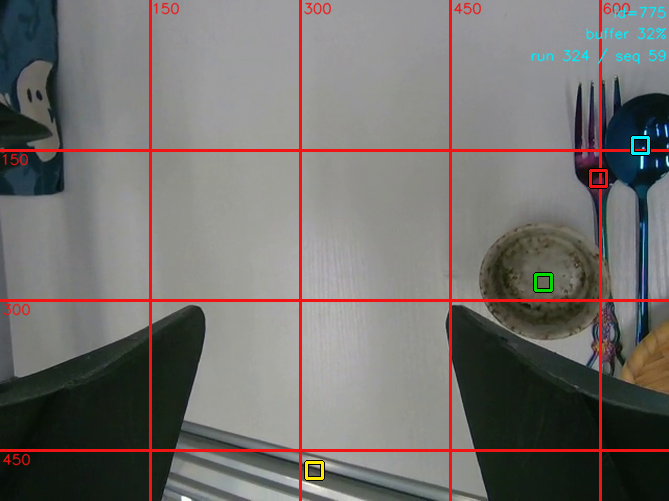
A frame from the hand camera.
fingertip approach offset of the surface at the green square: 8.2 centimeters
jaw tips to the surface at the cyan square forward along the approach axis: 12.0 centimeters
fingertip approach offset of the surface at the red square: 12.3 centimeters
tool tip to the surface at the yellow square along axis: 1.0 centimeters
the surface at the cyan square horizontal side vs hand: Right
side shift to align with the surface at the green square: Right by 14.6 centimeters
